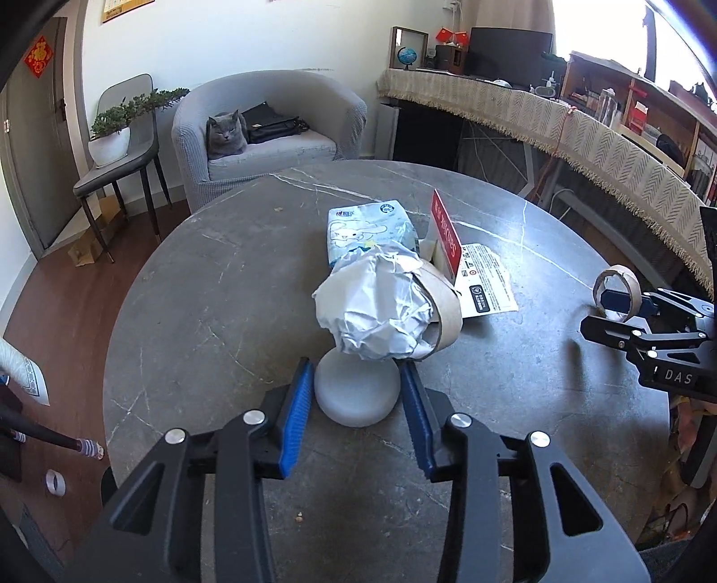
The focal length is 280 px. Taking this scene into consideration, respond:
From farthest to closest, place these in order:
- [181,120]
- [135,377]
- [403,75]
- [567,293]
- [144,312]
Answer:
[403,75] → [181,120] → [567,293] → [144,312] → [135,377]

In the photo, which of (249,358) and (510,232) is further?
(510,232)

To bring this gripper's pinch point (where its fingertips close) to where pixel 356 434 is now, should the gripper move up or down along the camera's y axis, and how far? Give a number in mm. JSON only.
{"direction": "down", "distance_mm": 26}

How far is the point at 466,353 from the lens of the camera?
0.473 ft

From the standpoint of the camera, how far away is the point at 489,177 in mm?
1340

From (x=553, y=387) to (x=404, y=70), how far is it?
1580 mm

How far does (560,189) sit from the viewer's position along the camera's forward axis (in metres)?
0.836

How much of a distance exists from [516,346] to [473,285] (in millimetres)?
49

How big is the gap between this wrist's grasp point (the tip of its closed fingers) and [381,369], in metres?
0.016

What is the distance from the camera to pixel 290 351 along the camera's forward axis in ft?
0.453

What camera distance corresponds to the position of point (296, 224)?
0.717 ft

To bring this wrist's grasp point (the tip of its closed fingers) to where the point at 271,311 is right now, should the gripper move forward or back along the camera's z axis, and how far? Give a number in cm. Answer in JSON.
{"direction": "forward", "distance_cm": 2.5}

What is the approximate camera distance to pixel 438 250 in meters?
0.167

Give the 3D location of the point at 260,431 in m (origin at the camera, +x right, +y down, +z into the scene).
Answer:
(-0.028, 0.040, 0.071)

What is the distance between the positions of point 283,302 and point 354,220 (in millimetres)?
78

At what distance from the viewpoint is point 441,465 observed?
0.062m

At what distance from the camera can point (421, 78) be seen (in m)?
1.005

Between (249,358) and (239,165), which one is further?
(239,165)

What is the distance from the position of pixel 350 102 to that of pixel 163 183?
3.506ft

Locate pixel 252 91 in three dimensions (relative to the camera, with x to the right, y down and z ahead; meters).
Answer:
(-0.508, -1.008, 1.001)

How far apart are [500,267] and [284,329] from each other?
0.148 m

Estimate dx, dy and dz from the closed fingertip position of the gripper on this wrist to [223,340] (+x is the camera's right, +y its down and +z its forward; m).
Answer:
(-0.072, -0.011, 0.008)

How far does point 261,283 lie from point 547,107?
947 mm

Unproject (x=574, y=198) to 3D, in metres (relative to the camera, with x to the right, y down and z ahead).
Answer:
(0.865, -0.389, 0.780)

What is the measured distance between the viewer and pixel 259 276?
0.174 metres

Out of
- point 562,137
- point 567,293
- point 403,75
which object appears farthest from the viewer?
point 403,75
